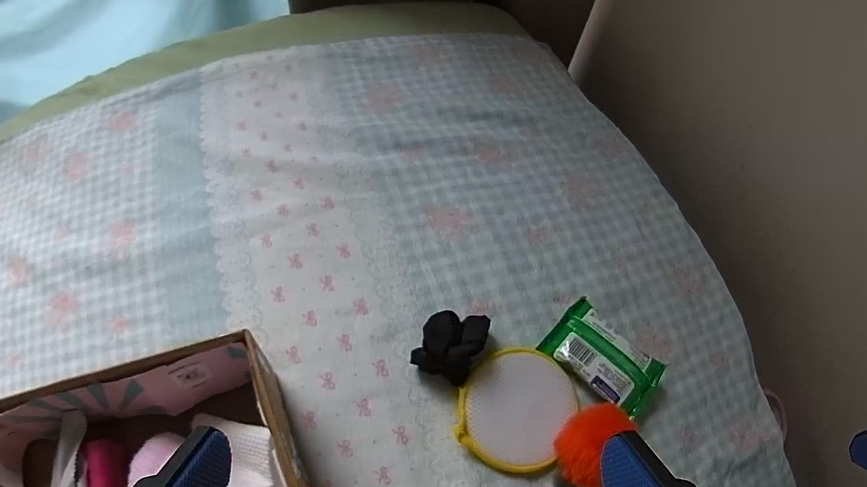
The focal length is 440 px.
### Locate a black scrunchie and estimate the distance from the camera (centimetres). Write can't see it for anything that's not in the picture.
<450, 345>, 35.8 cm

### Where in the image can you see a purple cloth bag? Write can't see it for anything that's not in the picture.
can't see it

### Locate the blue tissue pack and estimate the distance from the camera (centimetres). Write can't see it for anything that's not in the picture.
can't see it

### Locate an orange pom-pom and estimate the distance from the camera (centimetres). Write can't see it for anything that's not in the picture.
<586, 445>, 31.5 cm

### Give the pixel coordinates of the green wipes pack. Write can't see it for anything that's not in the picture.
<604, 359>

